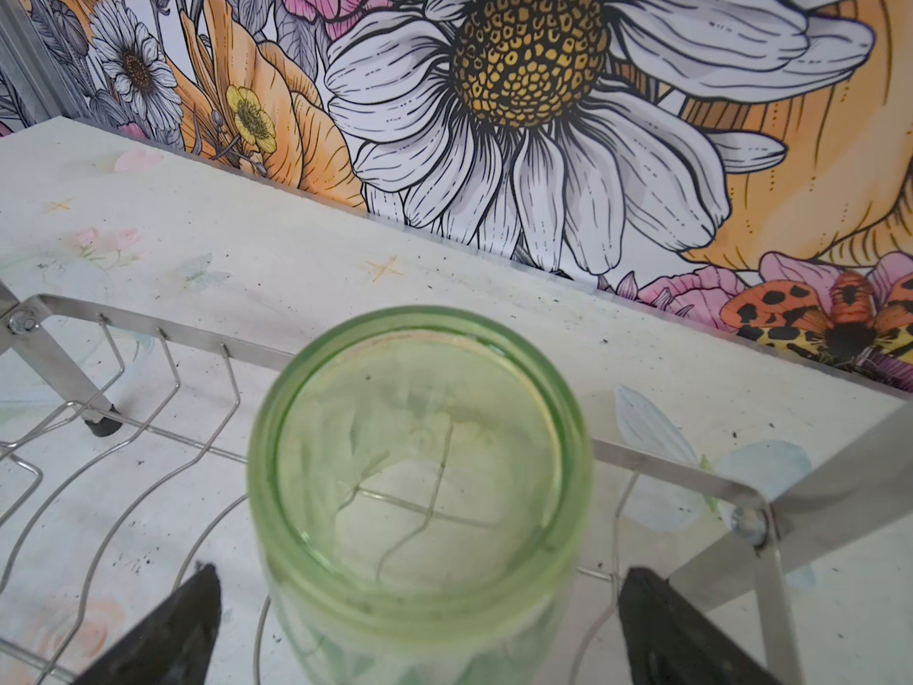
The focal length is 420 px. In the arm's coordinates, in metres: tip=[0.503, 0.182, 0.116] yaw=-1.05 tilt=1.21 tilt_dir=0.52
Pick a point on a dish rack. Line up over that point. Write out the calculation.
Dish rack: at (758, 555)
Spot straight below the gripper: (419, 670)
Offset right in the image ≈ 0.101 m
Offset up in the image ≈ 0.016 m
Image right, in the arm's axes = (cos(yaw), sin(yaw)) = (cos(-1.05), sin(-1.05)) = (0.498, -0.867)
Image up, in the arm's axes = (-sin(yaw), cos(yaw)) = (0.867, 0.498)
Move = offset right · image right + offset up · image up = 0.101 · (0.498, -0.867) + 0.016 · (0.867, 0.498) = (0.064, -0.080) m
Target = tip + move = (0.503, 0.182) + (0.064, -0.080) = (0.567, 0.102) m
Length of the move = √(0.064² + (-0.080)²) = 0.102 m
Lined up already (within 0.02 m)? 0.102 ≥ 0.02, so no
